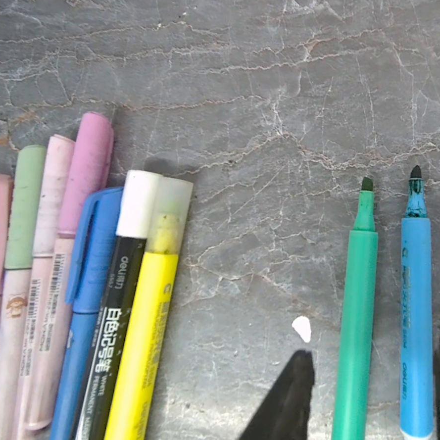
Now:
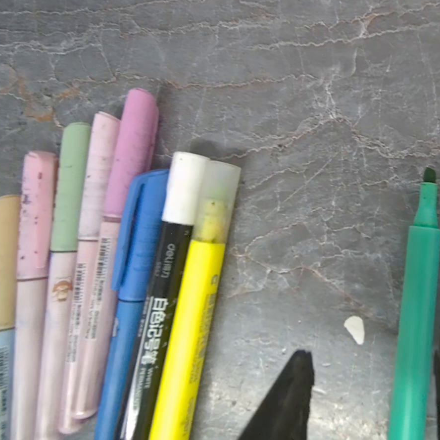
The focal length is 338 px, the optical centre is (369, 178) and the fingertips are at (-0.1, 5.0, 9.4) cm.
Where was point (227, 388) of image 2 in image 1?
[181, 392]
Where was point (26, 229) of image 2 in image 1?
out of view
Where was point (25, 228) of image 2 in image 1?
out of view
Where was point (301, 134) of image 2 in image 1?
[250, 150]
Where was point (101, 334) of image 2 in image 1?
[55, 346]
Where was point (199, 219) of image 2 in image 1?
[152, 232]
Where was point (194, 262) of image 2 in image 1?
[147, 273]
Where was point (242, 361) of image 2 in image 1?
[195, 365]
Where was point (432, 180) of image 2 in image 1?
[370, 189]
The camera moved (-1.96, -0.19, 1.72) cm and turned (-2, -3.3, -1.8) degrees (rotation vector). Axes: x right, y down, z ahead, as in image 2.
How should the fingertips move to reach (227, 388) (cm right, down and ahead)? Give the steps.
Match in image 1: (181, 392)
Lens distortion: small
Without the rotation = (181, 392) rotated by (2, 3.3, 1.8) degrees = (203, 364)
Disparity in x = 203 - 227 = -24 px
Pixels from centre = 203 - 369 = -166 px
Depth = (focal length × move right - pixels from centre × move ahead) / disparity = (338 × (-1.96) - (-166) × 1.72) / (-24) = (-662.48 - (-285.52)) / (-24) = -376.96 / (-24) = 15.7 cm
Right of the camera ≈ -6.6 cm
Down from the camera ≈ 9.2 cm
From the fingertips = (right, down, depth) - fingertips = (-6.6, 9.2, 15.7) - (-0.1, 5.0, 9.4) = (-6.5, 4.2, 6.3) cm
Between the fingers? no
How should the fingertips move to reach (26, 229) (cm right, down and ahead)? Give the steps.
Match in image 1: out of view, so can't triangulate
Estimated depth ≈ 15.8 cm
Right of the camera ≈ -16.1 cm
Down from the camera ≈ 2.2 cm
From the fingertips = (right, down, depth) - fingertips = (-16.1, 2.2, 15.8) - (-0.1, 5.0, 9.4) = (-16.0, -2.8, 6.4) cm
Between the fingers? no
